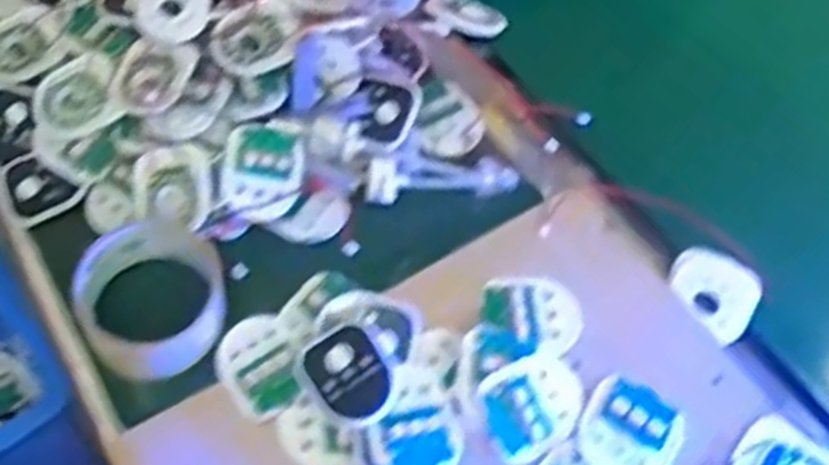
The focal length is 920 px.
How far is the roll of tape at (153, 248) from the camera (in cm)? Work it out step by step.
Edge pixels: (148, 219), (148, 381)
Actual span ≈ 9.5 cm
Apparent span = 381 − 219 = 162 px
Depth = focal length × actual span / apparent span = 920 × 9.5 / 162 = 54.0 cm
